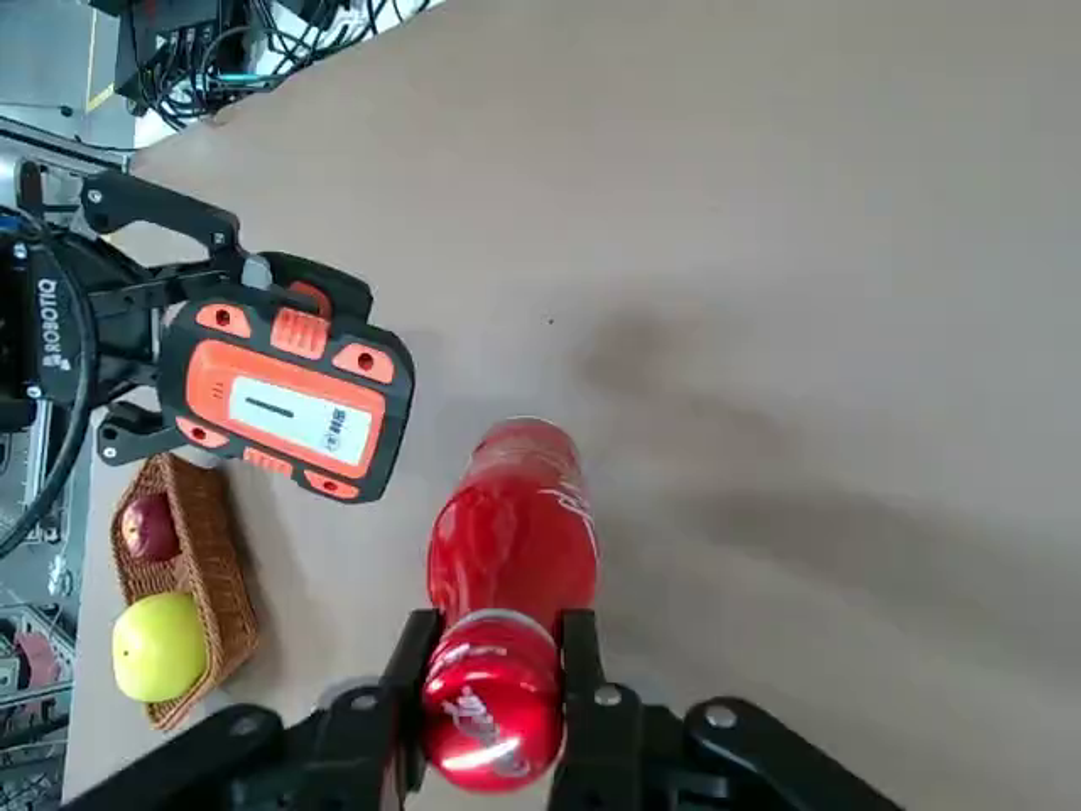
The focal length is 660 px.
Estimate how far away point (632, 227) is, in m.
0.442
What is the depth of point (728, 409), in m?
0.391
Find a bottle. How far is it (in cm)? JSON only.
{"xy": [512, 553], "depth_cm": 16.2}
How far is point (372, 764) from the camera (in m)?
0.090
